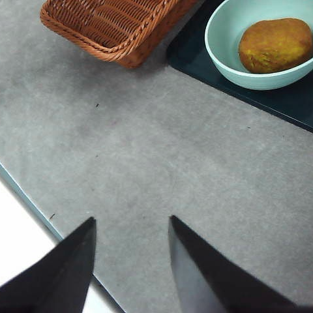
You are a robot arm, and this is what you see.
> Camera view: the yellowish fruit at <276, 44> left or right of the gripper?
Going by the photo, right.
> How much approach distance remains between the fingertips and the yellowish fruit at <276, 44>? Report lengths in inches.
Something like 8.0 inches.
